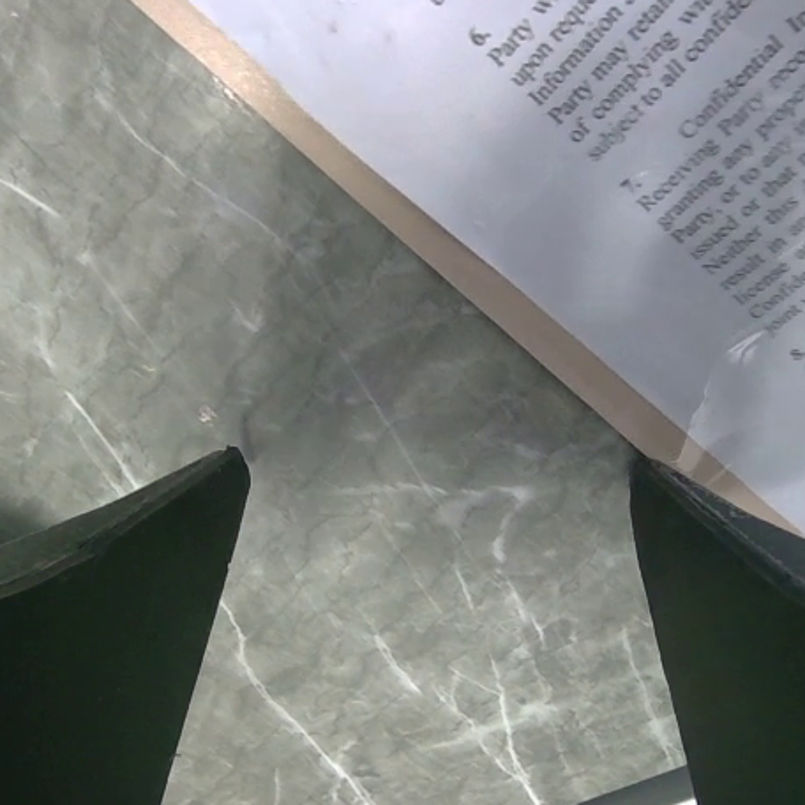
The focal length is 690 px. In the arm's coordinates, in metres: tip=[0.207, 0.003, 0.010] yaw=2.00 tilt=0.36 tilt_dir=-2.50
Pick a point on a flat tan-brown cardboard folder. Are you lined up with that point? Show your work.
Flat tan-brown cardboard folder: at (429, 228)
Where the gripper would land: (437, 459)
Gap right in the image: about 0.000 m
Gap up in the image: about 0.053 m
Image right, in the arm's axes = (cos(yaw), sin(yaw)) = (cos(2.00), sin(2.00)) = (-0.416, 0.909)
Image up, in the arm's axes = (-sin(yaw), cos(yaw)) = (-0.909, -0.416)
Move = gap right * image right + gap up * image up = 0.000 * (-0.416, 0.909) + 0.053 * (-0.909, -0.416) = (-0.048, -0.022) m
New position = tip + move = (0.207, 0.003) + (-0.048, -0.022) = (0.159, -0.019) m
Distance to move = sqrt((-0.048)^2 + (-0.022)^2) = 0.053 m
Lined up (within 0.02 m)? 0.053 >= 0.02, so no
